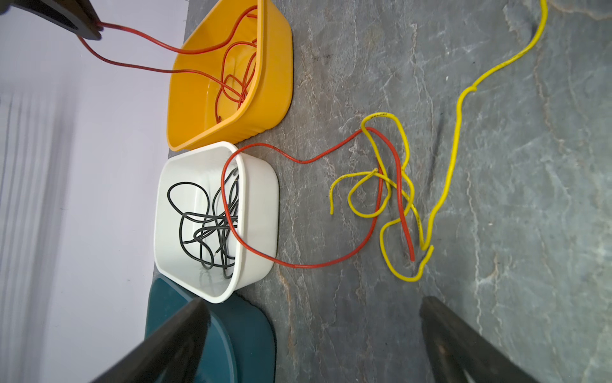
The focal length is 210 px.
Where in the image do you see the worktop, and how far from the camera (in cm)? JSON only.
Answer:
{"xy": [530, 166], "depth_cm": 13.5}

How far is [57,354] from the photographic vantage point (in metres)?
0.444

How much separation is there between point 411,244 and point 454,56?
140 millimetres

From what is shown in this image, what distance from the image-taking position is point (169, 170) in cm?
35.5

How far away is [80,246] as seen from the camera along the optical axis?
458 mm

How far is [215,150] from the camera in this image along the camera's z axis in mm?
257

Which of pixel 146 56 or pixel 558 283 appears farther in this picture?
pixel 146 56

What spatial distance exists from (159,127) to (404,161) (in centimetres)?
60.1

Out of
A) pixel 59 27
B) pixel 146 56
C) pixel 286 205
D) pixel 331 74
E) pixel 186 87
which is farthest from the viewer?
pixel 146 56

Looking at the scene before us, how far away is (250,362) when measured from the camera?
8.41 inches

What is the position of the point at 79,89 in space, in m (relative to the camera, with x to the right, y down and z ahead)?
(-0.471, -0.188, 0.439)

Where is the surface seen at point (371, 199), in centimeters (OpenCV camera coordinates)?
(5.6, 0.9, 19.7)

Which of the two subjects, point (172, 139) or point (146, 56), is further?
point (146, 56)

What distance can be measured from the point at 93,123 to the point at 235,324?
1.703ft

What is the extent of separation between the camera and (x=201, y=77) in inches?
15.36

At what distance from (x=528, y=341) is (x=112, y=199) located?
2.251 ft

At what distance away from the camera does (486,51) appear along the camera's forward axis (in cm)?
15.3

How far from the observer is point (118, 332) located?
20.21 inches
